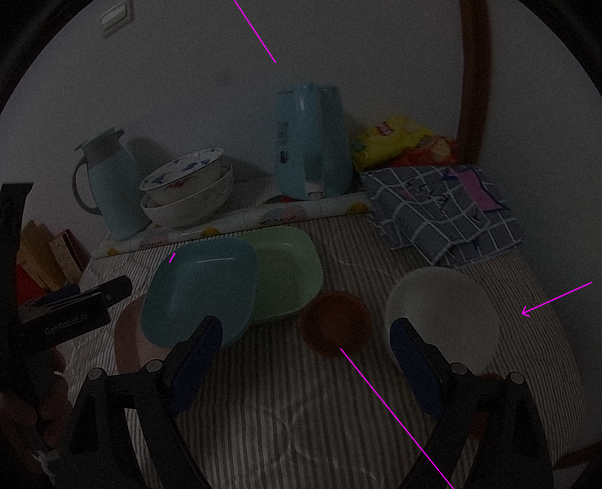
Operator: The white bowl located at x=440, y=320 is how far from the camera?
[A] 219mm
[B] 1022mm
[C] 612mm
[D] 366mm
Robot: A
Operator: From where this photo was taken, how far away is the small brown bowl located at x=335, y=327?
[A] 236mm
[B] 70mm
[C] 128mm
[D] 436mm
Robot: A
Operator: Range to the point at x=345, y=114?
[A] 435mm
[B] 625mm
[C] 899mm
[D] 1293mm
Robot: A
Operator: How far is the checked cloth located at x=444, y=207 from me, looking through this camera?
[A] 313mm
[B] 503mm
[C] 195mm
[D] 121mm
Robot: A
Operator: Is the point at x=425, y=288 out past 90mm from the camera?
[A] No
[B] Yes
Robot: B
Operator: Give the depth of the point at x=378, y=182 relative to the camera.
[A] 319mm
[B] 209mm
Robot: A
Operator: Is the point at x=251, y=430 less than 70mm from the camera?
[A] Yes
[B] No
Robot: B
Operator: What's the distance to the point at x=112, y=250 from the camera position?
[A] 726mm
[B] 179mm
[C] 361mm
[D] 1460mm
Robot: C
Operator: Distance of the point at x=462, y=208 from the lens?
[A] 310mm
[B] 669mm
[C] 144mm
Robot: A
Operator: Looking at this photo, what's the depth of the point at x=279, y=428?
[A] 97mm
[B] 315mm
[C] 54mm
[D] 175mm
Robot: D
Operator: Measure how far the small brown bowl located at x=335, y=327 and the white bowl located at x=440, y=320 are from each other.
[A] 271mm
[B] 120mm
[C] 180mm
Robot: B
